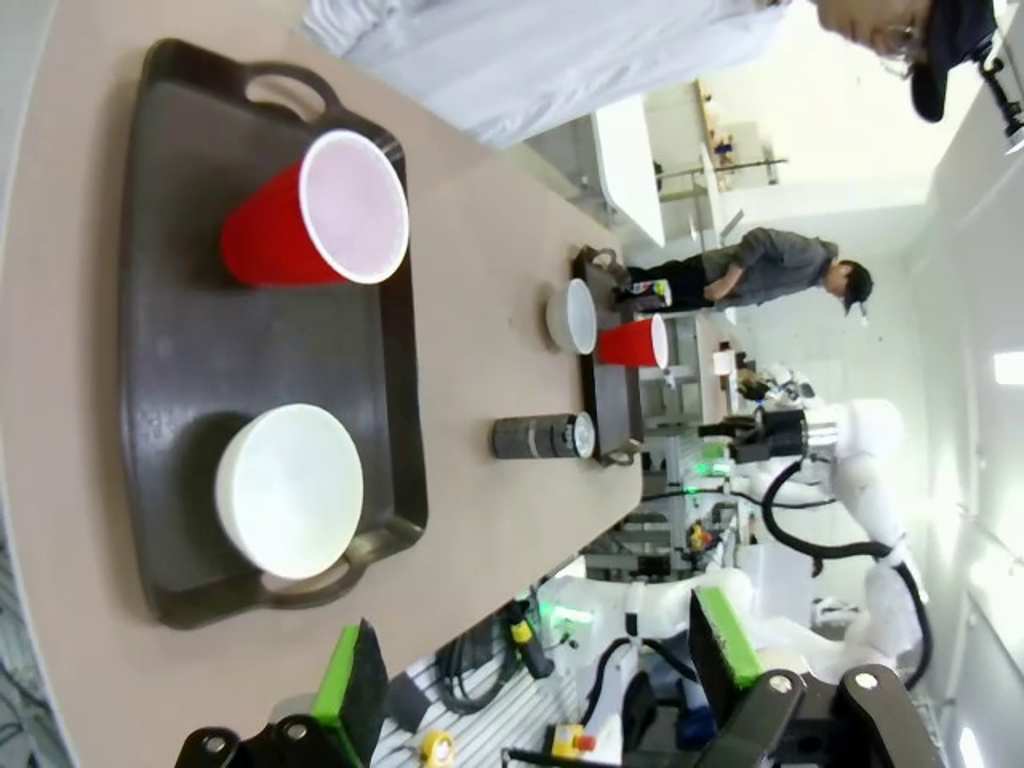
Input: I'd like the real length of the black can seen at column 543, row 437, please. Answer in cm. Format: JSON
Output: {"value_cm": 12.3}
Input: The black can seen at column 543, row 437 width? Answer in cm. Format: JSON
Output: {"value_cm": 4.8}
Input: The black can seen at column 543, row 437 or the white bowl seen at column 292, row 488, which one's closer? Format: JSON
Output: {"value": "white bowl"}
